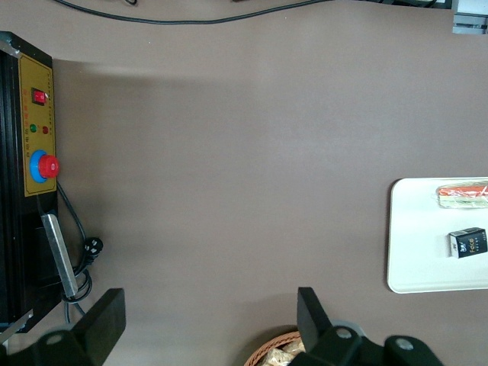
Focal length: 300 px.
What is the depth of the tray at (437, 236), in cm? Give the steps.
True size: about 26.0 cm
Opposite edges: (437, 178), (437, 290)
Size in pixels = 290 - 178 = 112 px
Distance from the camera = focal length * true size / size in pixels = 300 * 26.0 / 112 = 69.6 cm
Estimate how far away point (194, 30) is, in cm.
55.6
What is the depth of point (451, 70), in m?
0.626
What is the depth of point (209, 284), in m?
0.620
